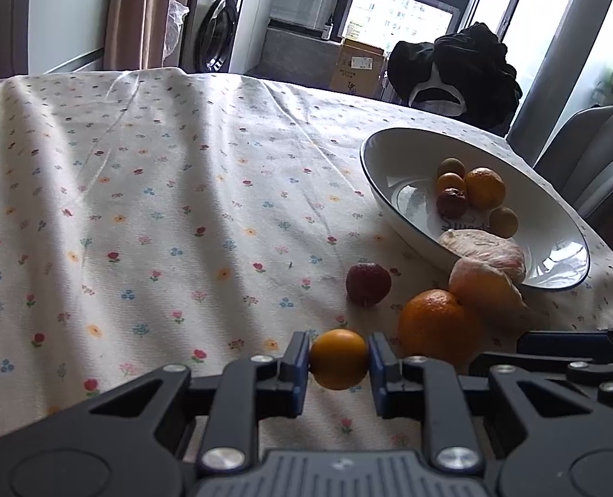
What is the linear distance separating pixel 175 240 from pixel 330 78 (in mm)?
2671

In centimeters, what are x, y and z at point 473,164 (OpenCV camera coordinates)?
(16.5, -8.4, 36.9)

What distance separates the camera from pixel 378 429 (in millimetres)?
171

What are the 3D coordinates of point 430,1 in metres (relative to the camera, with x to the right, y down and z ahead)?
(0.821, -1.715, 2.288)

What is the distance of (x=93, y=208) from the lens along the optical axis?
23.9cm

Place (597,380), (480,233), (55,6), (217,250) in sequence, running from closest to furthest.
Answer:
1. (597,380)
2. (217,250)
3. (480,233)
4. (55,6)

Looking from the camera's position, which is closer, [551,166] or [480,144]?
[480,144]

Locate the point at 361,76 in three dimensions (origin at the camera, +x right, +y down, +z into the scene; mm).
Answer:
(335, -1087, 2344)

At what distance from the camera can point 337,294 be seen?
23.3 centimetres

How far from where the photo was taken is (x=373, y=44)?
2.582 m

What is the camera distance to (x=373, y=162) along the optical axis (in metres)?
0.303

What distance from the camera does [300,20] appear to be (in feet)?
8.459

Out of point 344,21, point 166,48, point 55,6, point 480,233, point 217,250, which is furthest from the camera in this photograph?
point 344,21

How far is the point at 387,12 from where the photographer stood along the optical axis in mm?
2449

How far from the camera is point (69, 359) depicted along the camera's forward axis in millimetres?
151

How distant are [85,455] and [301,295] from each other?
17.6cm

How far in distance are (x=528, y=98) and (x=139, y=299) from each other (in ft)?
4.654

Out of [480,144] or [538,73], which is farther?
[538,73]

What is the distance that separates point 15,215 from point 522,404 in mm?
281

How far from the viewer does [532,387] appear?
78mm

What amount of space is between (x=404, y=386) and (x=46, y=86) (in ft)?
1.564

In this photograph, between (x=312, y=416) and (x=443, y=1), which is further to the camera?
(x=443, y=1)

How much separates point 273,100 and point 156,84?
14.0 centimetres
